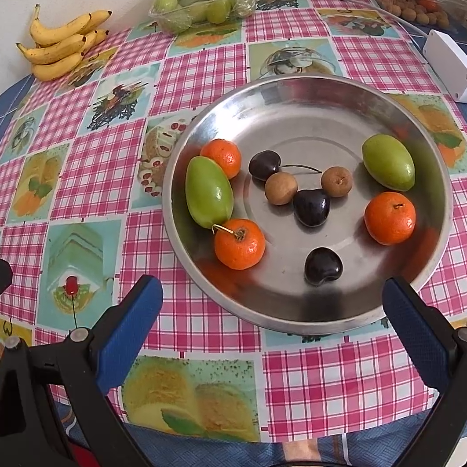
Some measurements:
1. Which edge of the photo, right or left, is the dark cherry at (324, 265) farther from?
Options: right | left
left
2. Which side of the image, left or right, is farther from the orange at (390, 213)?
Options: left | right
left
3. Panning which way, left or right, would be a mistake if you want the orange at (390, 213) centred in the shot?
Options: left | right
left
